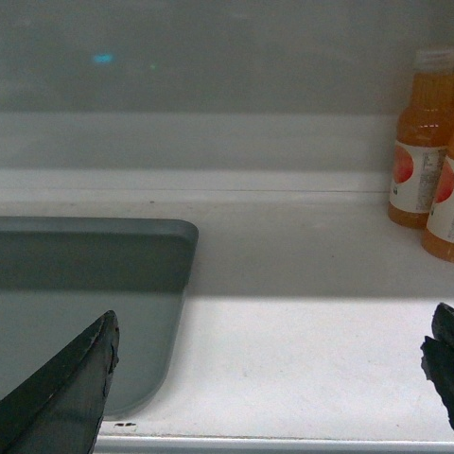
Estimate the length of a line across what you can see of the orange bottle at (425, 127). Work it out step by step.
Physical size ≈ 19.7 cm
Endpoints: (400, 223), (448, 46)
Size in pixels = √((448 - 400)² + (223 - 46)²) = 183 px
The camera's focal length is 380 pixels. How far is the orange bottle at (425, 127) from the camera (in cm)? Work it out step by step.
Depth = focal length × physical size / size in pixels = 380 × 19.7 / 183 = 40.9 cm
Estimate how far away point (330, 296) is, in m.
0.355
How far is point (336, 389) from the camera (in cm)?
26.3
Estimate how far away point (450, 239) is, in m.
0.392
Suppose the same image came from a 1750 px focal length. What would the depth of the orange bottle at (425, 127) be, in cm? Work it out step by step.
Depth = focal length × physical size / size in pixels = 1750 × 19.7 / 183 = 188.4 cm
